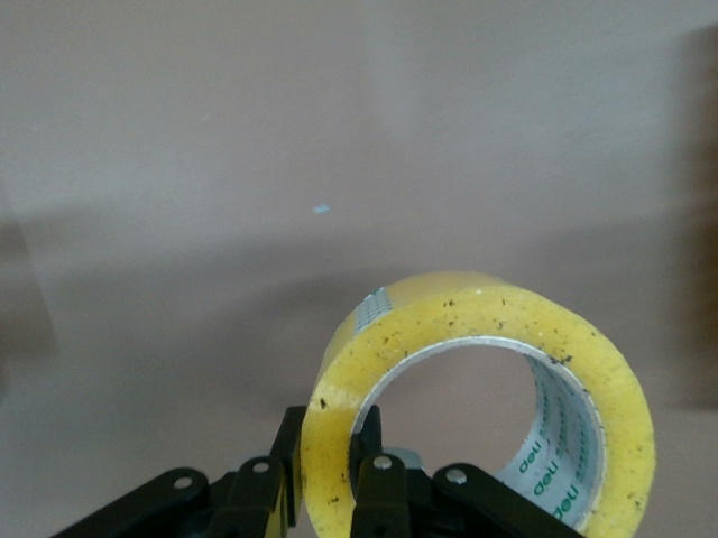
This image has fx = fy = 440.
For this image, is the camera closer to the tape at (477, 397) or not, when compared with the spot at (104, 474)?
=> Yes
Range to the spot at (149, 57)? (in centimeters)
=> It's 34.5 cm away.
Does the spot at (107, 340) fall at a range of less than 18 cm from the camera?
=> No
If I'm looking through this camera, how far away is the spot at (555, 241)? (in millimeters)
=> Looks like 333 mm.
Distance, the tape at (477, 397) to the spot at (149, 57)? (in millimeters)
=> Looks like 385 mm.
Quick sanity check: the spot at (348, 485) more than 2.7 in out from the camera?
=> Yes
